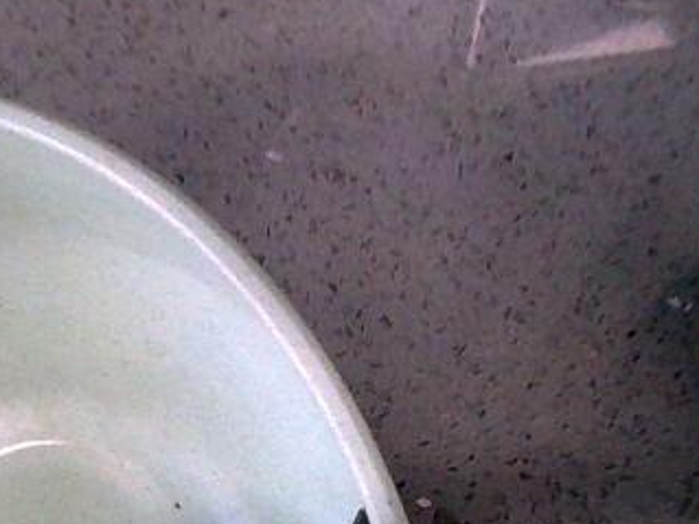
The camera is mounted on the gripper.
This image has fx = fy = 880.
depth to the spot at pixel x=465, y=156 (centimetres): 18.4
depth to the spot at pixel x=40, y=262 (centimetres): 11.9
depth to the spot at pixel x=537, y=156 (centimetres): 18.4
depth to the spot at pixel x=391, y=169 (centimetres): 18.4
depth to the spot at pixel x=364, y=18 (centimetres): 19.6
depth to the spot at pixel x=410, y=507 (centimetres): 15.9
